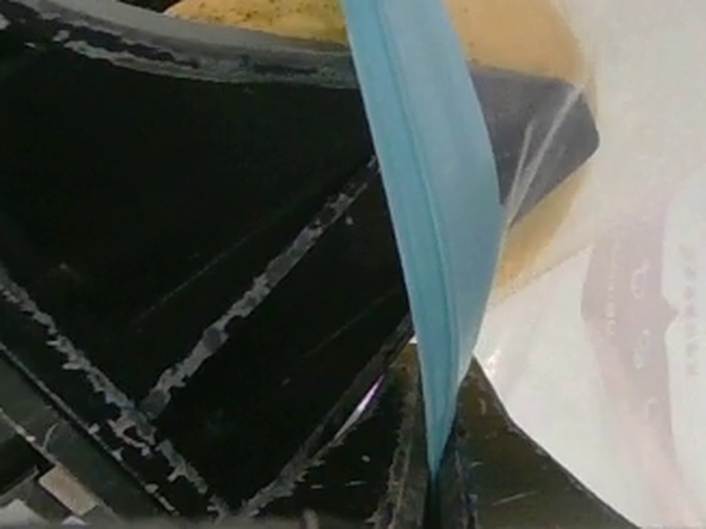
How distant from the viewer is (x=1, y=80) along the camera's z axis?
92 millimetres

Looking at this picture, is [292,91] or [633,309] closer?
[292,91]

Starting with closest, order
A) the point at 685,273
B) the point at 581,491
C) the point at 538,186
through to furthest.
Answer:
the point at 581,491
the point at 538,186
the point at 685,273

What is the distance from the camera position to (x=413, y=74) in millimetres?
118

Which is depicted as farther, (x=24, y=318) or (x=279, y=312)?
(x=279, y=312)

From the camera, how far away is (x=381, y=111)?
0.117 metres

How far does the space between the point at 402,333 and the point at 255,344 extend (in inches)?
0.90

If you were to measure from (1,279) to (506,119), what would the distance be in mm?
71

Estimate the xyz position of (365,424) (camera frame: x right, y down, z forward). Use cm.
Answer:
(0.2, 1.8, 10.8)

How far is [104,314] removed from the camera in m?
0.109

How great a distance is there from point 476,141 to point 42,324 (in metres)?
0.059

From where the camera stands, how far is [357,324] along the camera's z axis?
12.7 centimetres

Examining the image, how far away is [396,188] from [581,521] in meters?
0.052

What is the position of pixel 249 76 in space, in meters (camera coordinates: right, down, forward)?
(-0.012, -0.021, 0.108)

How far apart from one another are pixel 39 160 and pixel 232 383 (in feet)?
0.119

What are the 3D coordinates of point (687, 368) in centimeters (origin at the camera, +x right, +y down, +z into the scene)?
(13.5, 4.2, 36.2)

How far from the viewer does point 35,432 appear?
0.103 meters

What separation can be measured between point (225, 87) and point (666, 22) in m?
0.298

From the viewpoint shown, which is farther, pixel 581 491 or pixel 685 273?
pixel 685 273

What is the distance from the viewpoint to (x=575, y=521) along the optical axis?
0.259 feet

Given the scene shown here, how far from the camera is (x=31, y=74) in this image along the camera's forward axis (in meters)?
0.094

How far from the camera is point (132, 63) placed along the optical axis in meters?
0.099

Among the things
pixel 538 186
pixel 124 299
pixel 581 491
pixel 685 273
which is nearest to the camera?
pixel 581 491
